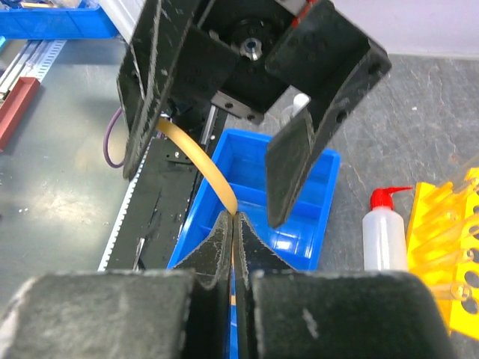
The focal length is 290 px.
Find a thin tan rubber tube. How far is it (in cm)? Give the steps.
Position in the image: (172, 131)
Edge pixels: (162, 118), (236, 205)
Size in pixels = sqrt((236 - 162)^2 + (205 - 118)^2) = 114 px
Real size: about 5.8 cm
Distance from the camera = focal length * real size / size in pixels = 290 * 5.8 / 114 = 14.8 cm
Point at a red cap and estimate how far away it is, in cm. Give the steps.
Position in the image: (382, 198)
Edge pixels: (390, 187), (391, 208)
Size in pixels = sqrt((391 - 390)^2 + (208 - 187)^2) = 21 px
Real size: about 3.4 cm
Distance from the camera = focal length * real size / size in pixels = 290 * 3.4 / 21 = 47.0 cm
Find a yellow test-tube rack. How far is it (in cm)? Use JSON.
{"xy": [443, 231], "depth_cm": 40.1}
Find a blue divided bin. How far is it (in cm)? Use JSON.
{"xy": [240, 152], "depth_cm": 54.2}
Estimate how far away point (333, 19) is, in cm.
16.1
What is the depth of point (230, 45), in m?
0.179
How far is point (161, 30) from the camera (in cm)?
13.7
